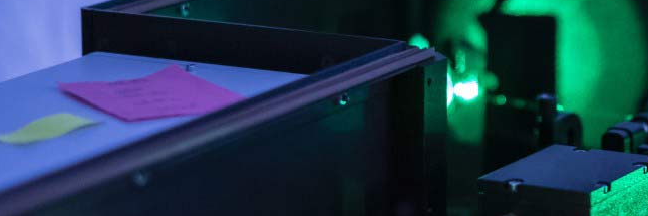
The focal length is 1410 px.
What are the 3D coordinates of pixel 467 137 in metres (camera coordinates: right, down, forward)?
(0.12, 0.02, 1.15)

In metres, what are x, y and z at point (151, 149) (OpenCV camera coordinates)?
(-0.08, 0.02, 0.64)

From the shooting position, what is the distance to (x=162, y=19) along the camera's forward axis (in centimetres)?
88

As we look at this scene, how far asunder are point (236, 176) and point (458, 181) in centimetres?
49

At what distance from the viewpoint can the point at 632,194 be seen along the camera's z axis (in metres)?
0.75

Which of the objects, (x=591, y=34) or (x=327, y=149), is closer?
(x=327, y=149)

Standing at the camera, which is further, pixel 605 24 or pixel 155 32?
pixel 605 24

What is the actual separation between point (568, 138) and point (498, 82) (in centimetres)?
17

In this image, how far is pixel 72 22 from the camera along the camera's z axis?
1.96 metres

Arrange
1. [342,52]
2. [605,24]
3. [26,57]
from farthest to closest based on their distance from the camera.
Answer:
1. [26,57]
2. [605,24]
3. [342,52]

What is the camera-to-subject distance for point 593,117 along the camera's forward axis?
3.78 feet

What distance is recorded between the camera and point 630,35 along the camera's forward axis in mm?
1126

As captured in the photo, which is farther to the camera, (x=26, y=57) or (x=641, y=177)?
(x=26, y=57)

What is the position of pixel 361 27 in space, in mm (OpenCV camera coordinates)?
(31, -67, 1168)

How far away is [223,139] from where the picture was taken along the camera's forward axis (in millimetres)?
678

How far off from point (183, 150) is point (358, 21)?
523 mm

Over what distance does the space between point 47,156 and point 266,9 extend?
40 centimetres

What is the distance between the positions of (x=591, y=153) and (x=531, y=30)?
1.07ft

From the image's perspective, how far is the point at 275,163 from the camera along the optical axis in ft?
2.39

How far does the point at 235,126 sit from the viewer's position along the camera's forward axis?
0.68 metres

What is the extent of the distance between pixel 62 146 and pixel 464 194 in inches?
20.8

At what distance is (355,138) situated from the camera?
2.58ft

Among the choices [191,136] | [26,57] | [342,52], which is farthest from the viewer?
[26,57]
